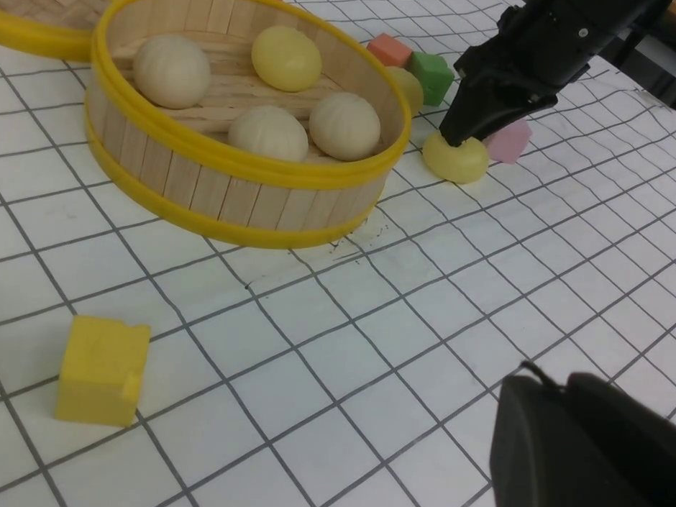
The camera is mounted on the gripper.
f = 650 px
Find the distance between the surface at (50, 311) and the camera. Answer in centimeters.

32.0 cm

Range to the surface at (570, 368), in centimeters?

43.4 cm

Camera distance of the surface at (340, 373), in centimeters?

36.0 cm

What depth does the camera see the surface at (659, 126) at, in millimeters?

832 mm

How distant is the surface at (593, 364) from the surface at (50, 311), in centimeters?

34.3 cm

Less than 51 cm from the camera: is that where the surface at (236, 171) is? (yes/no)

yes

